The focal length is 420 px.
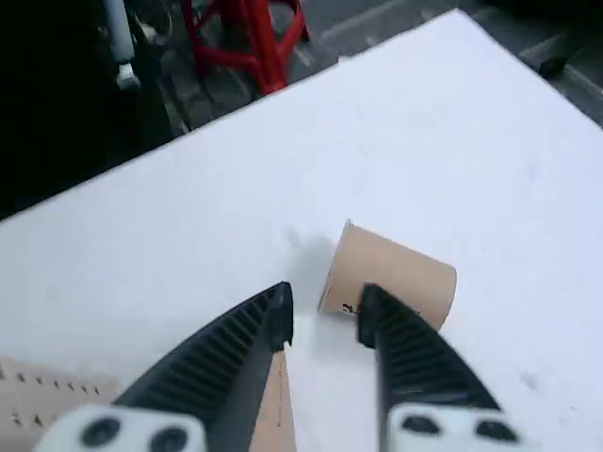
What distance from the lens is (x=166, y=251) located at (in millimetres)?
383

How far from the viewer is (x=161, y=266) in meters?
0.377

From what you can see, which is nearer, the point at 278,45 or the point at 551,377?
the point at 551,377

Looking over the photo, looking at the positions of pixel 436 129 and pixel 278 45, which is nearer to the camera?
pixel 436 129

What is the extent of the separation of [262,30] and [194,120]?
1.181 ft

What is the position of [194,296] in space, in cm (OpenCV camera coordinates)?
(-9.9, 5.9, 36.2)

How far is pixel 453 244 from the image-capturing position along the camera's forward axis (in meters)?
0.358

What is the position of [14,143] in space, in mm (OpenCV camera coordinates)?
(-439, -123, 630)

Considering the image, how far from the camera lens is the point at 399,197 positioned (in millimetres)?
383

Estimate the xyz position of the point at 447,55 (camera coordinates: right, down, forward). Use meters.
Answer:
(0.144, -0.181, 0.450)

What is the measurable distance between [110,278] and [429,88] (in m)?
0.355

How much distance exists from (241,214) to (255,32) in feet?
3.377

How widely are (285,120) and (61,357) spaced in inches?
11.55

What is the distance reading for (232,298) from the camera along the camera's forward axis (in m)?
0.357

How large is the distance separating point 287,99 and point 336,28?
1258 millimetres

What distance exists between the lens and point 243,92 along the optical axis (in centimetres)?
142.5

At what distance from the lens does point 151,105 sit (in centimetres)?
78.3

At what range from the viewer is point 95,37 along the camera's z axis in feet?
2.103

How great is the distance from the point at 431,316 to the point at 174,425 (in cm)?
22.6

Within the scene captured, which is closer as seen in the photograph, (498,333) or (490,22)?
(498,333)

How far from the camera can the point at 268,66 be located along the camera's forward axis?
1335 mm
